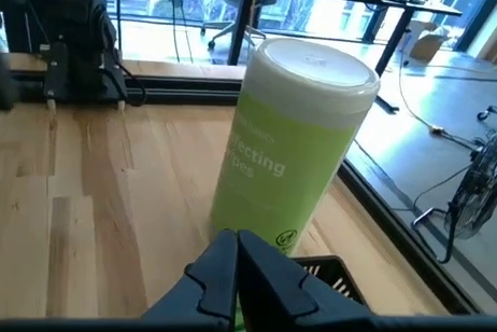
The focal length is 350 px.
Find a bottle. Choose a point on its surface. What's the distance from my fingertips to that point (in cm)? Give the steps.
Where the fingertips would meet: pixel (240, 242), depth ≈ 10.9 cm
Bottle: pixel (311, 86), depth ≈ 24.5 cm
Forward = object depth - fingertip depth = 24.5 - 10.9 = 13.6 cm
Right of the fingertips ≈ 6.3 cm
Down from the fingertips ≈ -8.6 cm
Distance = √(forward² + right² + down²) = √(13.6² + 6.3² + (-8.6)²) = 17.3 cm
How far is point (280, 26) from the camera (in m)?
3.61
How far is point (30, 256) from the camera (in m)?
0.34
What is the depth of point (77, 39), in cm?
50.5
